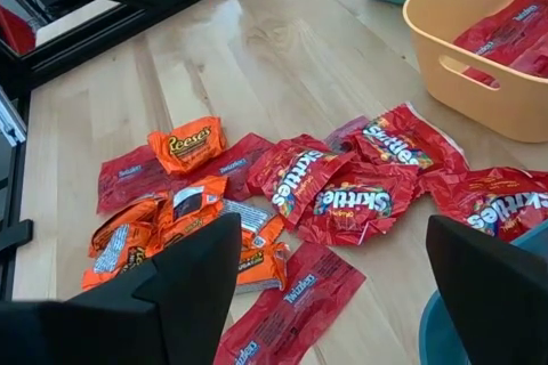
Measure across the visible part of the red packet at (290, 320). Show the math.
Actual size ≈ 4.8 cm
Edges: (260, 294), (314, 341)
Size in pixels = √((314 − 260)² + (341 − 294)²) = 72 px
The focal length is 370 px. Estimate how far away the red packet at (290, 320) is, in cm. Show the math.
Distance = focal length × actual size ÷ size in pixels = 370 × 4.8 ÷ 72 = 24.7 cm
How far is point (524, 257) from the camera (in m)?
0.078
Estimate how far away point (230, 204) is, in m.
0.297
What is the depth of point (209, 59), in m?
0.450
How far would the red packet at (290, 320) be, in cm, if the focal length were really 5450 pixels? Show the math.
Distance = focal length × actual size ÷ size in pixels = 5450 × 4.8 ÷ 72 = 363.3 cm
